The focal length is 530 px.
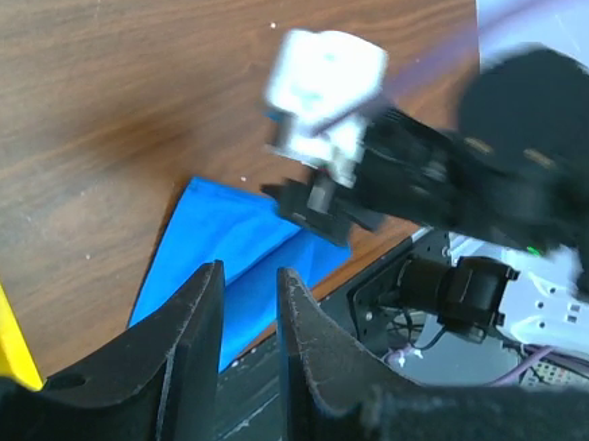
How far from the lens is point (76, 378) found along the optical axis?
0.235 ft

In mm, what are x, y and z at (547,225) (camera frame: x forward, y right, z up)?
(250, 119, -2)

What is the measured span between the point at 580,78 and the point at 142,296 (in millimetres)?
337

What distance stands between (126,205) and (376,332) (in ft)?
1.185

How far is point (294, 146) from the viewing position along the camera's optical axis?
0.236 metres

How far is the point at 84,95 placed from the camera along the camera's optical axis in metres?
0.358

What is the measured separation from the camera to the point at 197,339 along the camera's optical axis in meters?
0.092

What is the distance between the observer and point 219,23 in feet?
1.388

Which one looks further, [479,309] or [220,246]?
[479,309]

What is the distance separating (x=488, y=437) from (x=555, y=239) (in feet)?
0.821

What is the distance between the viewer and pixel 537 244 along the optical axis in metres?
0.263

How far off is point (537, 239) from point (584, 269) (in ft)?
0.080

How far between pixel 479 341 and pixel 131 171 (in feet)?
1.317

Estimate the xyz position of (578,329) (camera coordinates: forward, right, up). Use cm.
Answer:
(48.7, 25.7, -9.8)

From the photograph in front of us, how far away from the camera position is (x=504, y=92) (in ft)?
0.678

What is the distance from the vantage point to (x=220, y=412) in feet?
1.622

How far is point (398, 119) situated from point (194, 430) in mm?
252

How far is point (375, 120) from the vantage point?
0.301 m

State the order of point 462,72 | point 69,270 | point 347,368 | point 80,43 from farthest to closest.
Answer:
point 462,72 → point 69,270 → point 80,43 → point 347,368

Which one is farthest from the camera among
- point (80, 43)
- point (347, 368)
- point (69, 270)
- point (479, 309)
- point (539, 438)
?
point (479, 309)

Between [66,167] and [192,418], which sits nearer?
[192,418]

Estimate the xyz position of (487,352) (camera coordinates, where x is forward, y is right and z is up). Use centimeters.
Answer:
(86.2, 30.8, -21.0)

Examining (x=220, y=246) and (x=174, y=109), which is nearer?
(x=174, y=109)
